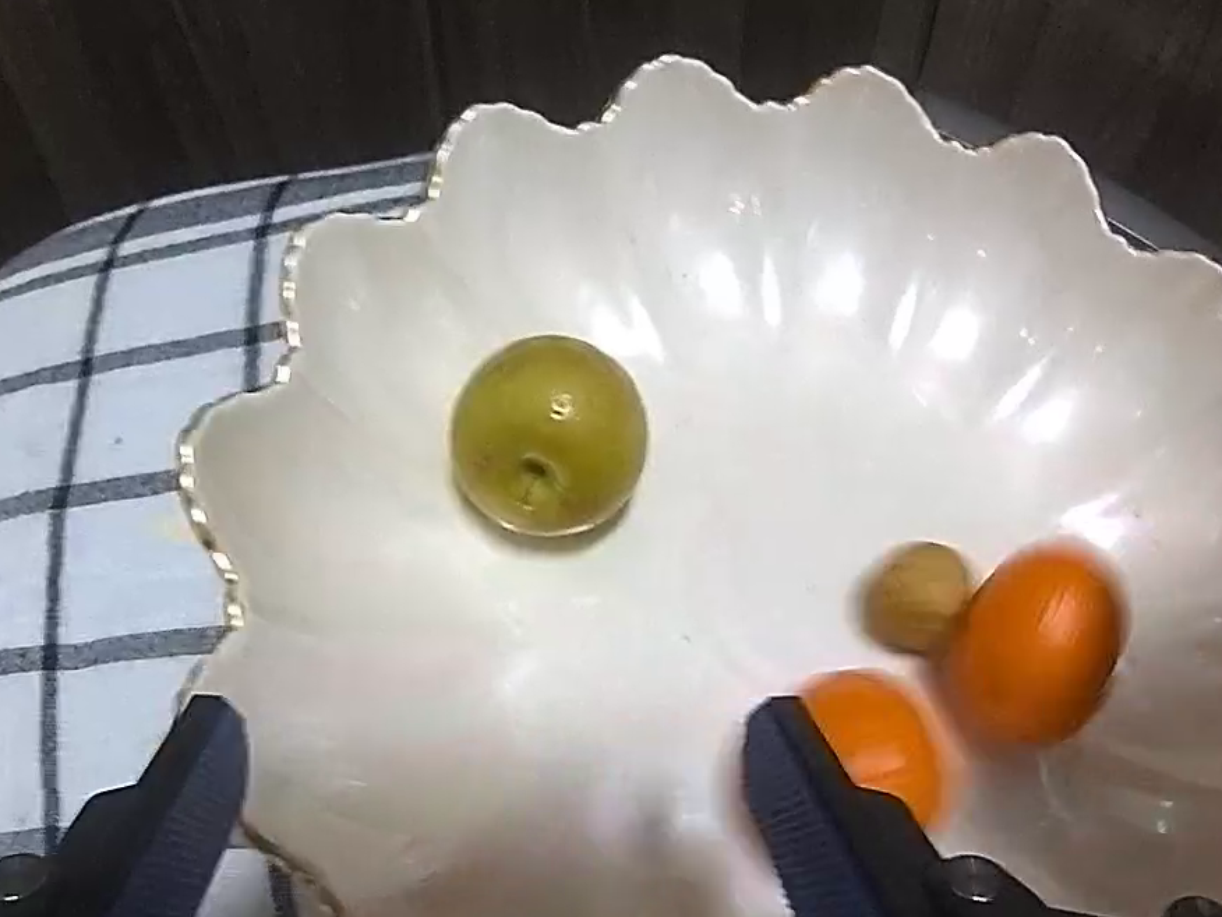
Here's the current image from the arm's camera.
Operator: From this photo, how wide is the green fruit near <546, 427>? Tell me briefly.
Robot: Best guess: 4.6cm.
